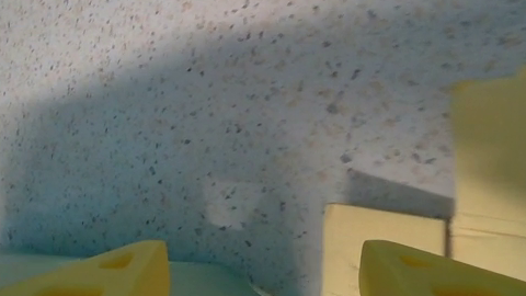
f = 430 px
### Project the fingertip-to-yellow cardboard sheet at x=349, y=226 vector onto the approach axis: how long is it?
A) 5.2cm B) 3.7cm
B

### If you want to line up with the yellow cardboard sheet at x=349, y=226, is it a left or a right move?
A) right B) left
A

